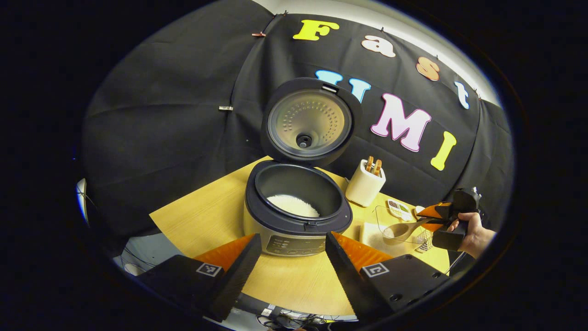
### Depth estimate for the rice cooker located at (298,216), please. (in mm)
around 230 mm

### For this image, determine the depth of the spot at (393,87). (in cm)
around 58.1 cm

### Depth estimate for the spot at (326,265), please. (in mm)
around 280 mm

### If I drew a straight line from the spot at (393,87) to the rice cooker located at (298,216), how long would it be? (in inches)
around 36.4 in

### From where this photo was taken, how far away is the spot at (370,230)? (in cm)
around 38.9 cm

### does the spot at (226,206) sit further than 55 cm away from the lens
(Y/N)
N

